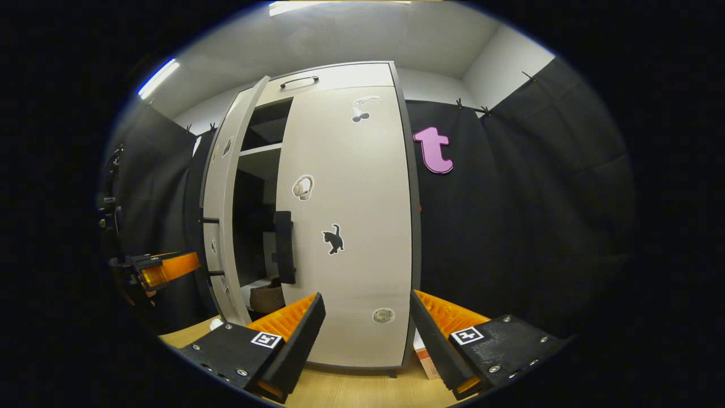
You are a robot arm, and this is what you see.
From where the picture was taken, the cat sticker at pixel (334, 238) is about 0.31 m away.
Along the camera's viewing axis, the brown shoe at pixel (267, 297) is 0.30 m out.
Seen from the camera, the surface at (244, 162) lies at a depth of 0.45 m.
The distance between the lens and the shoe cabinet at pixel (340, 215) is 0.31 m.
